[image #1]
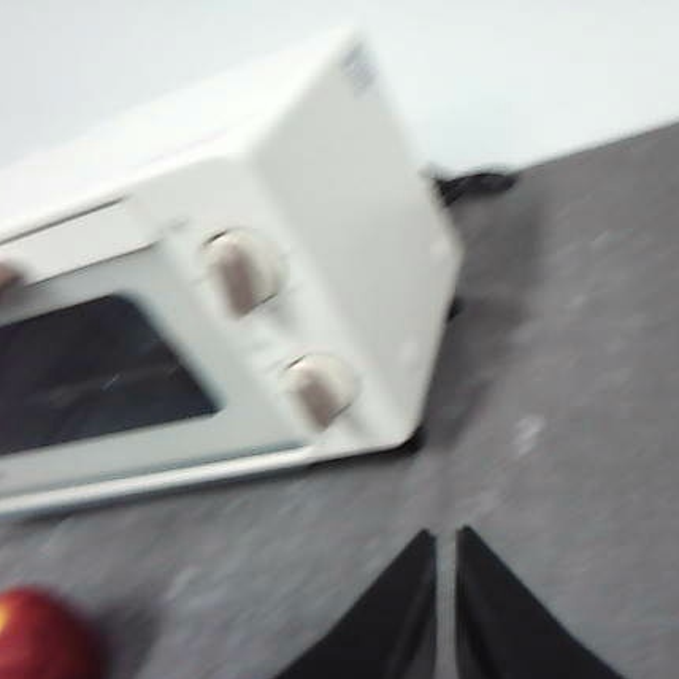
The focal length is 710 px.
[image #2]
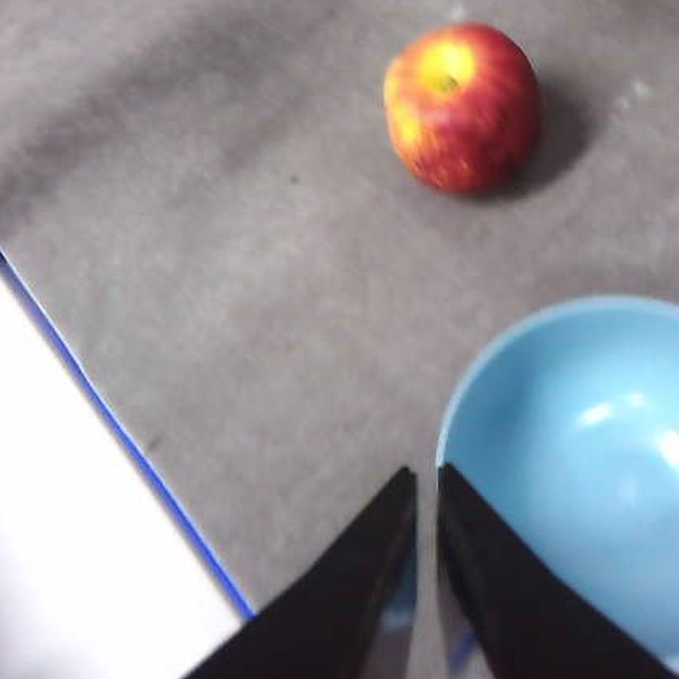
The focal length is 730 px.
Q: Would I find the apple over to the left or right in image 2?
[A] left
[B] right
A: [B]
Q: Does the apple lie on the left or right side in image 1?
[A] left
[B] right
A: [A]
